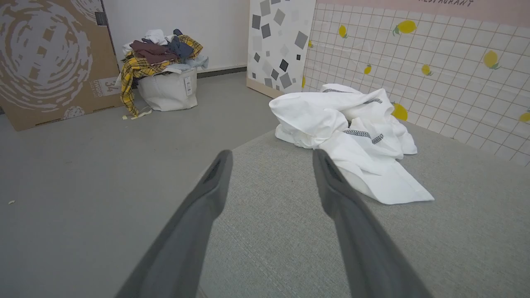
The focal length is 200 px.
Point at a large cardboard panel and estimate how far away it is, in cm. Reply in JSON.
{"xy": [49, 61], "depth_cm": 95.9}
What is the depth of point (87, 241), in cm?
58.3
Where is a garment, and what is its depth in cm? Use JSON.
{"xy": [352, 136], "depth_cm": 32.7}
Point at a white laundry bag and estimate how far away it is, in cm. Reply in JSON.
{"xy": [168, 89], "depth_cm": 119.1}
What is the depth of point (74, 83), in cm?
107.6
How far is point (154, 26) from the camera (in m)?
1.399
